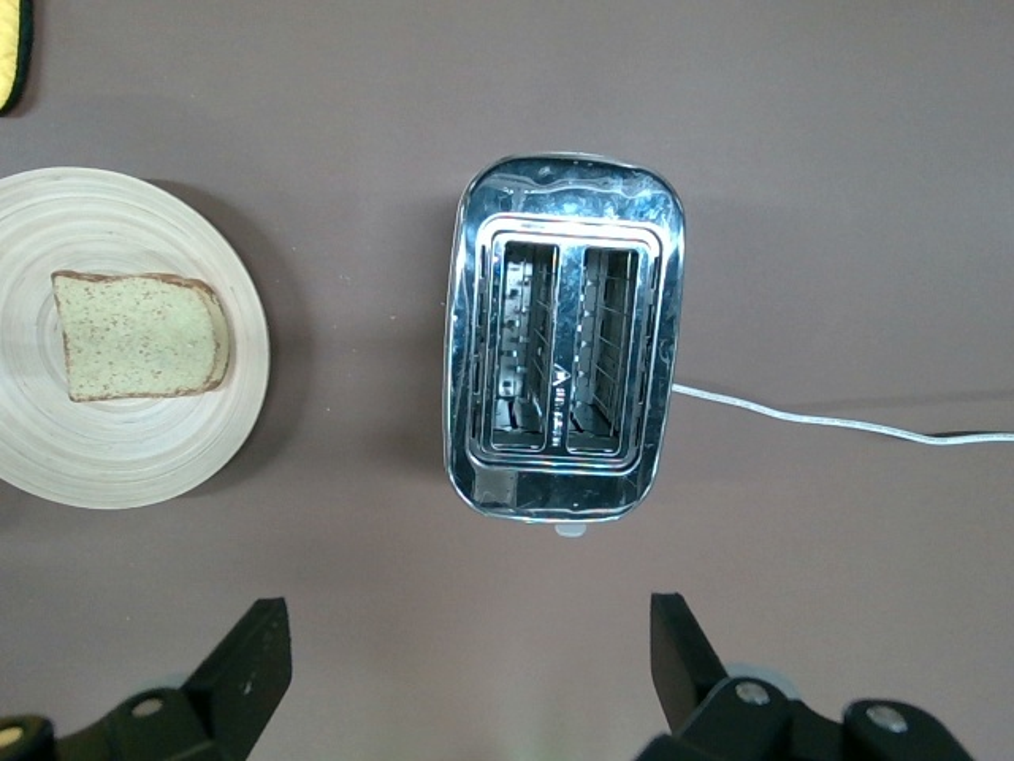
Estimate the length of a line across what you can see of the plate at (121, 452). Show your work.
Real size ≈ 29.5 cm
Opposite edges: (134, 178), (134, 506)
Size in the image = 506 − 178 = 328 px
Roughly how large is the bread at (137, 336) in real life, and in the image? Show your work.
Real size ≈ 14.9 cm
Opposite edges: (64, 336), (228, 336)
Size in the image = 228 − 64 = 164 px
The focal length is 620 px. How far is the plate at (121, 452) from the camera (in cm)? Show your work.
Distance from the camera = focal length × real size / size in the image = 620 × 29.5 / 328 = 55.8 cm
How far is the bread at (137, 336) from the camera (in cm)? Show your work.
Distance from the camera = focal length × real size / size in the image = 620 × 14.9 / 164 = 56.3 cm
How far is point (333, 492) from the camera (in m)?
0.61
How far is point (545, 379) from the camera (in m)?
0.43
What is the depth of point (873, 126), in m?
0.56
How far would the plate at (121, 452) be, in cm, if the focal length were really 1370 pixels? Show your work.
Distance from the camera = focal length × real size / size in the image = 1370 × 29.5 / 328 = 123.2 cm
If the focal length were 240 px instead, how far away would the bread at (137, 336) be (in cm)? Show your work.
Distance from the camera = focal length × real size / size in the image = 240 × 14.9 / 164 = 21.8 cm
